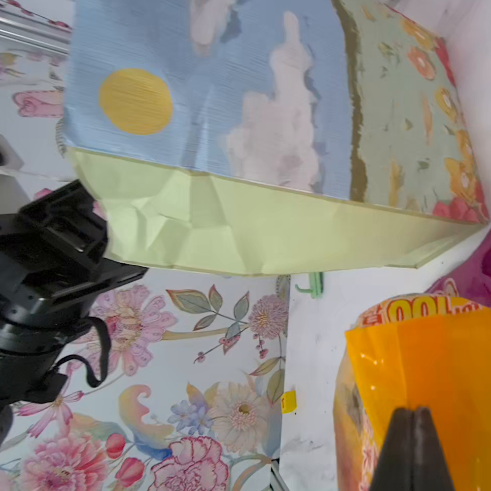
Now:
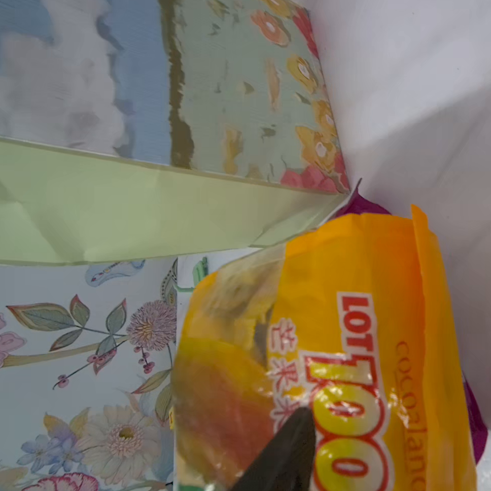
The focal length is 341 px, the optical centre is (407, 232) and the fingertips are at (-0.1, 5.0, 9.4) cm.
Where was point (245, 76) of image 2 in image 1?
[406, 113]
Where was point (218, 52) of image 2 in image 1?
[387, 92]
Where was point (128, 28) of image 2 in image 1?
[324, 78]
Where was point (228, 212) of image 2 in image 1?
[379, 238]
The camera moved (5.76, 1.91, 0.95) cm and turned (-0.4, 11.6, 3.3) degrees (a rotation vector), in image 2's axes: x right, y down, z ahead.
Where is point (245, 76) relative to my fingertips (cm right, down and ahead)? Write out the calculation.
Same point in image 1: (406, 113)
Lens distortion: small
Corrected for the turn = (406, 113) rotated by (0.4, -11.6, -3.3) degrees = (329, 110)
Shift in x = 329 − 245 = 84 px
Pixels from centre = 329 − 407 = -78 px
Depth = (focal length × move right − pixels from centre × move ahead) / shift = (341 × 5.76 − (-78) × 0.95) / 84 = (1964.16 − (-74.1)) / 84 = 2038.26 / 84 = 24.3 cm
Right of the camera ≈ -11.5 cm
Down from the camera ≈ -10.4 cm
From the fingertips = (right, down, depth) − fingertips = (-11.5, -10.4, 24.3) − (-0.1, 5.0, 9.4) = (-11.4, -15.4, 14.9) cm
Between the fingers? no
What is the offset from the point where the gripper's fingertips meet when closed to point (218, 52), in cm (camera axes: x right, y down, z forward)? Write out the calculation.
Same point in image 1: (387, 92)
Lens distortion: small
Corrected for the turn = (387, 92) rotated by (0.4, -11.6, -3.3) degrees = (307, 88)
Shift in x = 307 − 218 = 89 px
Pixels from centre = 307 − 407 = -100 px
Depth = (focal length × move right − pixels from centre × move ahead) / shift = (341 × 5.76 − (-100) × 0.95) / 89 = (1964.16 − (-95)) / 89 = 2059.16 / 89 = 23.1 cm
Right of the camera ≈ -12.8 cm
Down from the camera ≈ -11.4 cm
From the fingertips = (right, down, depth) − fingertips = (-12.8, -11.4, 23.1) − (-0.1, 5.0, 9.4) = (-12.7, -16.4, 13.7) cm
Between the fingers? no
